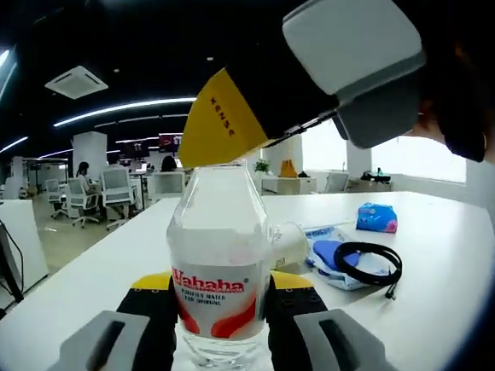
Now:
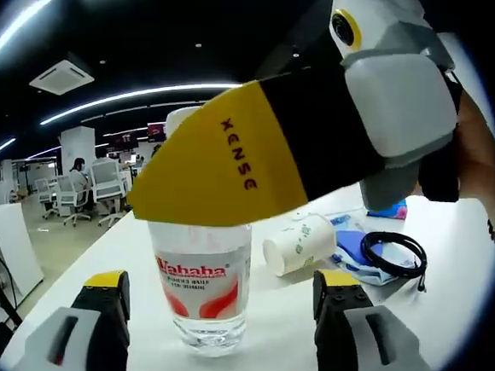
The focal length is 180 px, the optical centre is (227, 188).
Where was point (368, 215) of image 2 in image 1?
[356, 228]
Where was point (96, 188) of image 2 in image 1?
[106, 193]
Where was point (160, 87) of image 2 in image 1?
[172, 98]
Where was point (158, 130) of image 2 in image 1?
[169, 140]
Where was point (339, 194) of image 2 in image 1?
[335, 207]
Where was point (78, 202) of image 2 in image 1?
[88, 205]
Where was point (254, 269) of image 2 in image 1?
hidden
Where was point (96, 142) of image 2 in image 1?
[108, 148]
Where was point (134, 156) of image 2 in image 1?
[145, 165]
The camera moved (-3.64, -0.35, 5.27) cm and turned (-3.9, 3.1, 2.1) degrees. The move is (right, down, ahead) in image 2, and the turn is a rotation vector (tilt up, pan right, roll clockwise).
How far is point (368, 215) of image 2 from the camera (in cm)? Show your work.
In image 1: (356, 228)
Lens distortion: too large to triangulate
Estimated depth: about 38.0 cm
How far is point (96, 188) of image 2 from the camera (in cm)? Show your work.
In image 1: (106, 193)
Lens distortion: too large to triangulate
Estimated depth: about 236.2 cm
